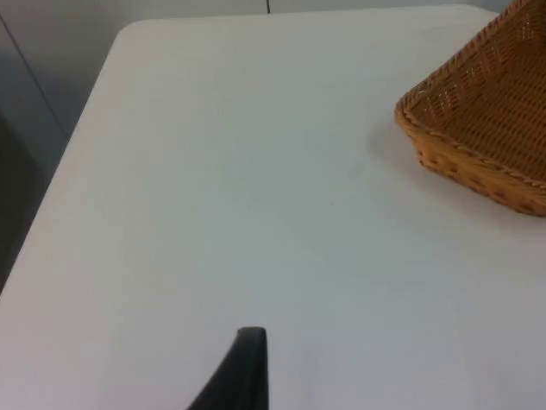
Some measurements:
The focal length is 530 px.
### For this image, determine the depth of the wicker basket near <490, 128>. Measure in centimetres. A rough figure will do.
about 55 centimetres

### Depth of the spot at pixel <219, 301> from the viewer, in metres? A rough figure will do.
about 0.45 metres

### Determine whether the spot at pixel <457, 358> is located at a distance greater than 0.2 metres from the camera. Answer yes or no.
yes

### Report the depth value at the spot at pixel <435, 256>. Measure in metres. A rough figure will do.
about 0.47 metres

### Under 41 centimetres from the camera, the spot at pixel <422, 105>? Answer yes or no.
no

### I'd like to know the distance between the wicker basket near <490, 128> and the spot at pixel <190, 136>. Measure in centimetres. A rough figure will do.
about 32 centimetres

